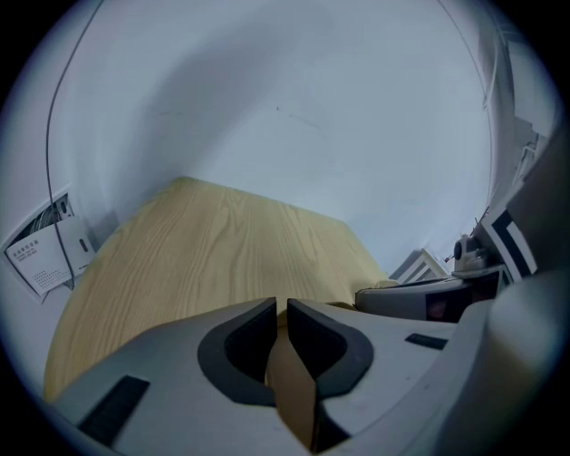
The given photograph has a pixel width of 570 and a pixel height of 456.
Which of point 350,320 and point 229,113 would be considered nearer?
point 350,320

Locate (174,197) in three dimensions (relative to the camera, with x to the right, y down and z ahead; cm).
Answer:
(-23.7, -6.6, 24.4)

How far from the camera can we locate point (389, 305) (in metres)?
0.090

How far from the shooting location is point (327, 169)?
390 millimetres

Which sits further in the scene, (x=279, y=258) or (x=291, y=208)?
(x=291, y=208)

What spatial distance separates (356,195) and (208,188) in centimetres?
48.4

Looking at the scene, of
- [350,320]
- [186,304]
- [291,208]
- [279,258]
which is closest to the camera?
[350,320]

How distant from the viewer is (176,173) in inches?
12.22

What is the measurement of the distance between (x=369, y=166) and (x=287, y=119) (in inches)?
12.16

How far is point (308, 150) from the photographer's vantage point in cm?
34.9

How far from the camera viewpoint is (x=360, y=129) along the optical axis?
32.8 centimetres

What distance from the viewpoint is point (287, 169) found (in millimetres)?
372

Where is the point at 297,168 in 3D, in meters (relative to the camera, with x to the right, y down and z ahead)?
(0.037, -0.173, 0.375)

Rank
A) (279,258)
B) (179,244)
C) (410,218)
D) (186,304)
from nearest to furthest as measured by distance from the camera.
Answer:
1. (186,304)
2. (179,244)
3. (279,258)
4. (410,218)

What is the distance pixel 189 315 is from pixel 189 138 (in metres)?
0.386

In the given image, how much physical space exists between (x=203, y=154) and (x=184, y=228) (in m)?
0.225

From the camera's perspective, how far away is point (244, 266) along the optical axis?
193mm

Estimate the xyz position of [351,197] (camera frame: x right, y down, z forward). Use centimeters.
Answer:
(24.1, -11.3, 46.4)

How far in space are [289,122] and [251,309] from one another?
1.289 ft

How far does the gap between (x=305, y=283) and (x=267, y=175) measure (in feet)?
0.986

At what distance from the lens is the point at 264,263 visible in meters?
0.214

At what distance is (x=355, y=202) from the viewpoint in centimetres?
48.2

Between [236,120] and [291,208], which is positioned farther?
[291,208]
